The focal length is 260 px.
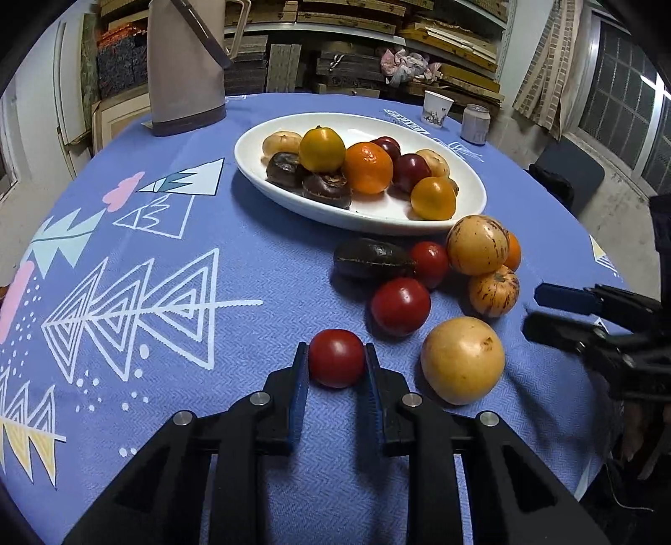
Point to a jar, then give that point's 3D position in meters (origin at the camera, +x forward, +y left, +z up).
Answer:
(475, 124), at (0.431, -0.310, 0.360)

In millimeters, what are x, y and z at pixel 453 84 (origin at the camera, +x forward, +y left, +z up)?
(1049, -682, 1176)

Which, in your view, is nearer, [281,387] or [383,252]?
[281,387]

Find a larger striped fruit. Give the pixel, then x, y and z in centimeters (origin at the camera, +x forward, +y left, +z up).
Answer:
[478,245], at (13.5, -8.4, 2.3)

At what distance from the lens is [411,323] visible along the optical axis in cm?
12.7

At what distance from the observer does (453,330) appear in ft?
0.37

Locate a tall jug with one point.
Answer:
(187,67)

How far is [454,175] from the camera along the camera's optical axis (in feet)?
0.86

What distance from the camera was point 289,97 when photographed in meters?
0.51

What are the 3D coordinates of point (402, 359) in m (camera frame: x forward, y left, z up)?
(0.133, -0.036, -0.040)

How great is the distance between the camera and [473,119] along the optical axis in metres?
0.42

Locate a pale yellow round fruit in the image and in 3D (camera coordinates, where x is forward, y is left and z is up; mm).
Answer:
(462, 361), at (102, -56, -34)

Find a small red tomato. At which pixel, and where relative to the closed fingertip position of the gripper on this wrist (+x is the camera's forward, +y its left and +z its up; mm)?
[336, 364], offset (-23, 0, 1)

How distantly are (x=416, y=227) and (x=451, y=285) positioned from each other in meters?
0.05

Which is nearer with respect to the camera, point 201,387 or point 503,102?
point 201,387

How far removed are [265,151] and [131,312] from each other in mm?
186

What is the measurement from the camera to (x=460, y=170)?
0.26 metres

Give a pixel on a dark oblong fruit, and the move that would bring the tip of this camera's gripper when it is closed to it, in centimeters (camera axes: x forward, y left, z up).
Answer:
(371, 259), offset (0.3, -1.9, 4.8)

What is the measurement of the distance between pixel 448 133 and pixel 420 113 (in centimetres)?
15.7

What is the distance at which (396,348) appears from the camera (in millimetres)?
137

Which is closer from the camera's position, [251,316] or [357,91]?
[251,316]

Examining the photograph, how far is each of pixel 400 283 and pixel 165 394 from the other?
0.14 m

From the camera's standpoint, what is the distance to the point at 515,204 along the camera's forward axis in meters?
0.29
